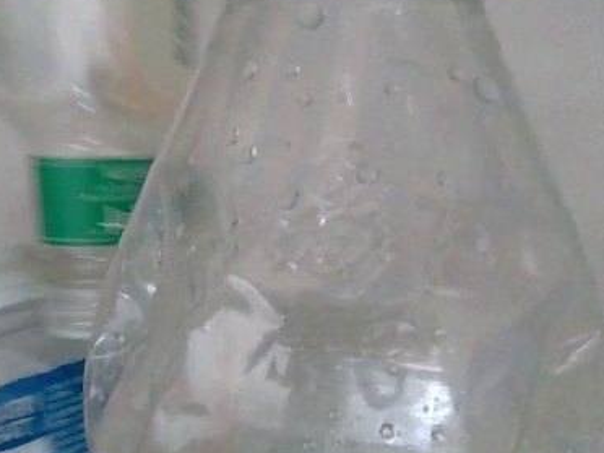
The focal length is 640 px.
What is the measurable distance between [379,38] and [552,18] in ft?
0.462

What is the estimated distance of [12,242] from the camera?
0.851ft

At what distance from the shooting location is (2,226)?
10.24 inches

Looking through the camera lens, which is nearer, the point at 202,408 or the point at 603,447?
the point at 202,408

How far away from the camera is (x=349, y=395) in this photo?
0.067m

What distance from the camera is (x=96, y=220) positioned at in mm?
199

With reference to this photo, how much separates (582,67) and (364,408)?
0.168 m

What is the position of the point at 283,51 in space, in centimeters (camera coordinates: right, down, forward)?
(-0.2, -2.2, 8.3)

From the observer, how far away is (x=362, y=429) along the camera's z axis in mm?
64

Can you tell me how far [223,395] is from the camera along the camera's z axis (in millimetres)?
68

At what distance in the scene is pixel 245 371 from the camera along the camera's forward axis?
6.9cm

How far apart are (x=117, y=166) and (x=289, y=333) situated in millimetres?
143

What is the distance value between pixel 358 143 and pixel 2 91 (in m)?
0.219

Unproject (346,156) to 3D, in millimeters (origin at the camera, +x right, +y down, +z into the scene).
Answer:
(6, -8, 79)

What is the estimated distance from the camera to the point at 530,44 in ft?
0.657

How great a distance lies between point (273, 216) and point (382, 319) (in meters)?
0.018

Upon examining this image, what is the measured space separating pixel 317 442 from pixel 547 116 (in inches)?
6.55

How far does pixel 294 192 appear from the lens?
0.078 meters

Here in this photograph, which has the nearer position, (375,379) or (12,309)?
(375,379)

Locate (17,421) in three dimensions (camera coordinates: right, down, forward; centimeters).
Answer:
(-9.0, 6.2, 20.1)

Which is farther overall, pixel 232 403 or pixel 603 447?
pixel 603 447
